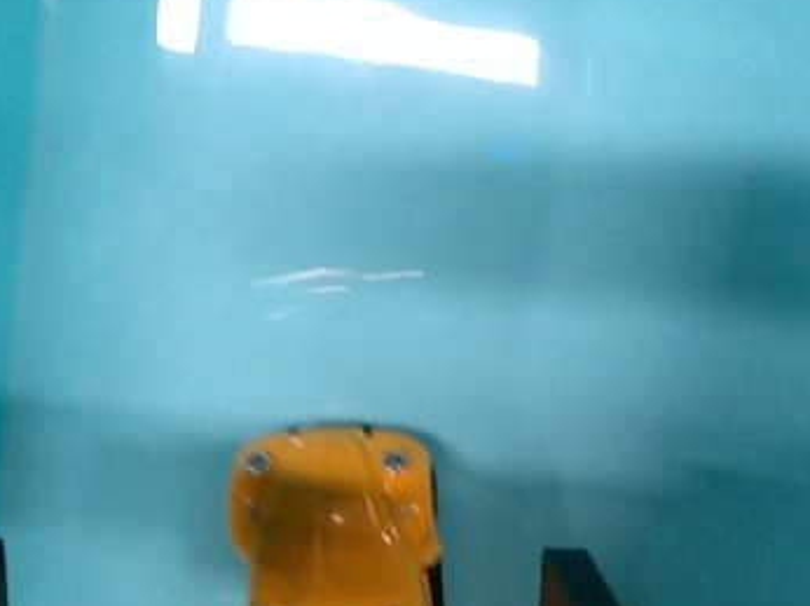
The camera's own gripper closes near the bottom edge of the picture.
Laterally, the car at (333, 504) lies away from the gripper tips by 1.0 cm to the right.
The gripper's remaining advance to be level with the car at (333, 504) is 4.3 cm.
